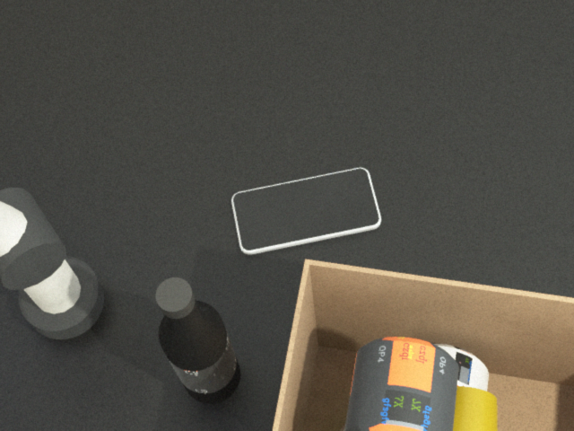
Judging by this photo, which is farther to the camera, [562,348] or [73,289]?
[73,289]

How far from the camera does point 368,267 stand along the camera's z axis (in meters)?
1.032

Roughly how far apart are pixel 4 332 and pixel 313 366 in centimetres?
33.4

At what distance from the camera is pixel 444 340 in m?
0.908

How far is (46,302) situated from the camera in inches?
37.97

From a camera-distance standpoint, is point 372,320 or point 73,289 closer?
point 372,320

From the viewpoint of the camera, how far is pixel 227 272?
40.96 inches

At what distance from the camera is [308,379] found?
0.940 m

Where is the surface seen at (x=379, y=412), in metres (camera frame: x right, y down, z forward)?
(0.070, 0.149, 0.725)

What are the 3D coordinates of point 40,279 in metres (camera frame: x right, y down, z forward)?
(-0.230, 0.060, 0.896)

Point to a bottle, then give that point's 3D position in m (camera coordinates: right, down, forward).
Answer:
(196, 343), at (-0.079, 0.111, 0.837)

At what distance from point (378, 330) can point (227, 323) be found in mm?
180

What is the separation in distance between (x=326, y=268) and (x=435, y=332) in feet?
0.507

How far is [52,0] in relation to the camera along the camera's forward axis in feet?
4.000

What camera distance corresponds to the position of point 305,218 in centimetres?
105.3

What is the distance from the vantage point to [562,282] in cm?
101.1

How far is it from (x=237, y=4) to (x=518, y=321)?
1.884 feet

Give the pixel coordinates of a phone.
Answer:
(305, 211)

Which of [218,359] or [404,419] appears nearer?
[404,419]
